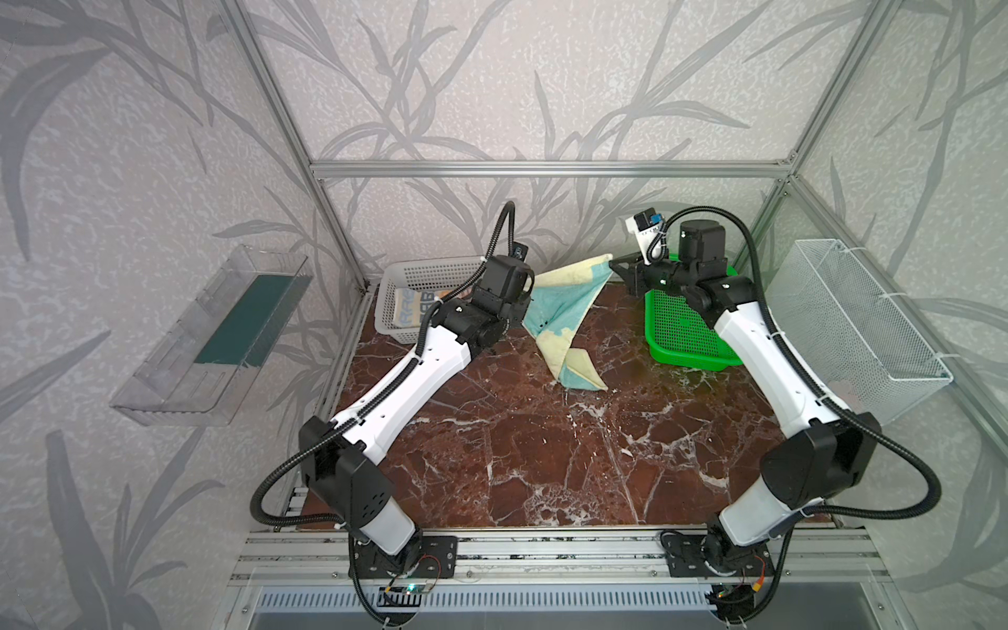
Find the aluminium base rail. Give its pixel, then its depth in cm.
(267, 558), 76.5 cm
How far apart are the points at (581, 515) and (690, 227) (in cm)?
60.7
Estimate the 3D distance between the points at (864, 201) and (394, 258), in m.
1.189
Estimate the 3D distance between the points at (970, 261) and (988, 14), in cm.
36.8
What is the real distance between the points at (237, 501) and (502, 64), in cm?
103.0
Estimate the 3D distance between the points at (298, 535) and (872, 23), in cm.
151.2
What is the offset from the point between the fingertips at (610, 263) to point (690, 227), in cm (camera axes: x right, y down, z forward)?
8.5, -3.2, -18.5
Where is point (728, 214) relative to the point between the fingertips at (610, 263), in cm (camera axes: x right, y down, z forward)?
16.1, -5.9, -15.4
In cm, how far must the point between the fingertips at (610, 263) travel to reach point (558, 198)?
36.1
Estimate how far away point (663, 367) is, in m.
1.036
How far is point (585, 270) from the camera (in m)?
0.786
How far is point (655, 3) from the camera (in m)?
0.738
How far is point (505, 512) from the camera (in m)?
0.811
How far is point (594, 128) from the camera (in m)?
0.917
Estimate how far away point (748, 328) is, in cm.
52.3
